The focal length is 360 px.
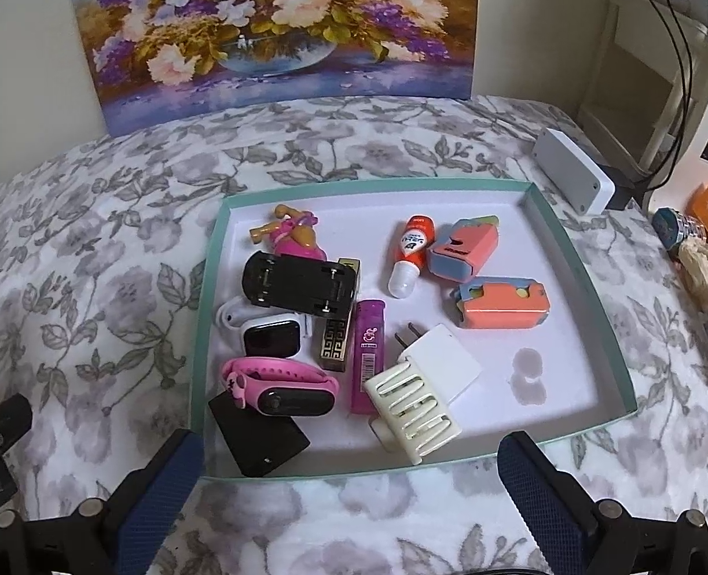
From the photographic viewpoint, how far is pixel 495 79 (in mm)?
501

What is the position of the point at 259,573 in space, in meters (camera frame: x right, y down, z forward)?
(-0.056, 0.168, 0.154)

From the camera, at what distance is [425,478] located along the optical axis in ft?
0.626

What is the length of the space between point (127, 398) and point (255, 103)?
0.443 meters

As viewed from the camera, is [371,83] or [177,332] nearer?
[177,332]

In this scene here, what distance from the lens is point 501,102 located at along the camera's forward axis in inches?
19.08

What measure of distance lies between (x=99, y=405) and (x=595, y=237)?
0.488 metres

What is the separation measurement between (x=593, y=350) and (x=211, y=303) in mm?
295

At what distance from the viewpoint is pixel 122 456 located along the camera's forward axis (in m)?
0.194

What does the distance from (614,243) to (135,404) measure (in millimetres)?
475

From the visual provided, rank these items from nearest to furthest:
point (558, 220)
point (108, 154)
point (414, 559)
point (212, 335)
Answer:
1. point (414, 559)
2. point (212, 335)
3. point (558, 220)
4. point (108, 154)

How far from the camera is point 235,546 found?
0.164 m

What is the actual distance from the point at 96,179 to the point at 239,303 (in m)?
0.384

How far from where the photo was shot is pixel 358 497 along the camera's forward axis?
18.5cm

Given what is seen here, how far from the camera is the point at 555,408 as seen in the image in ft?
0.689

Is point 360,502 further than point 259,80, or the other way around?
point 259,80

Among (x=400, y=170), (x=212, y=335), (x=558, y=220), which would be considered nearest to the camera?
(x=212, y=335)

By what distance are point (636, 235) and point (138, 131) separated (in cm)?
72.9

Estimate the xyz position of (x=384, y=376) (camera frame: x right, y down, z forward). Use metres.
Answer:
(0.016, 0.046, 0.180)

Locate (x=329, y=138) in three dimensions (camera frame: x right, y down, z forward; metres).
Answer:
(-0.028, -0.178, 0.396)

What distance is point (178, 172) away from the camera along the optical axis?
36.6 centimetres

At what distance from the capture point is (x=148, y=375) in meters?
0.233

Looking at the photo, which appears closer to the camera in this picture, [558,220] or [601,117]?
[558,220]
